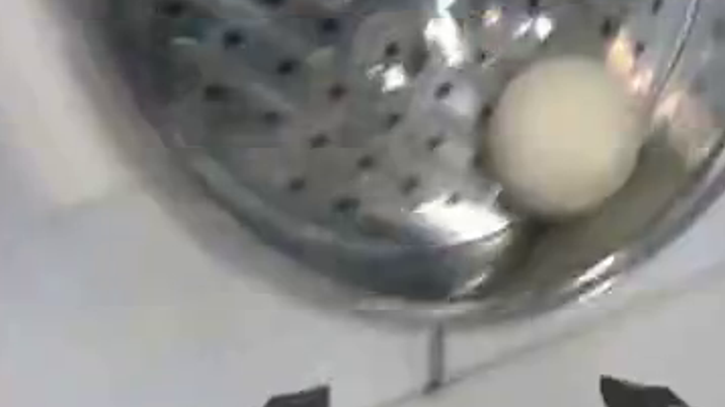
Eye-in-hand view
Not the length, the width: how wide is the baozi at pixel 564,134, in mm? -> 70
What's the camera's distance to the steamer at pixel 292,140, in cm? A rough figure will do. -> 29
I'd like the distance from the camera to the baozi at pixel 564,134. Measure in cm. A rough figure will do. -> 30
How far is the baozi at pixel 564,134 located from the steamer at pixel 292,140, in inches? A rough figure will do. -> 5
